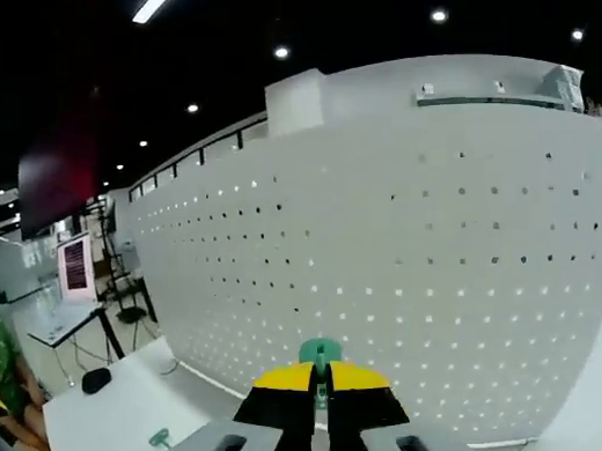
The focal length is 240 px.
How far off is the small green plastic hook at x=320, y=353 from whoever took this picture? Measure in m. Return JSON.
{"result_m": 0.12}
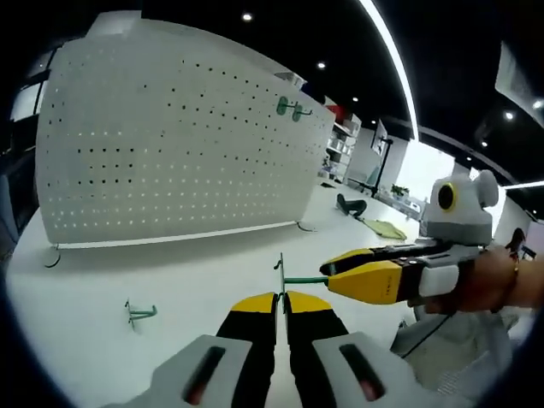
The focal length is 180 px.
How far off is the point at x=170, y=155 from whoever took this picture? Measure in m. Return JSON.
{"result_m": 0.27}
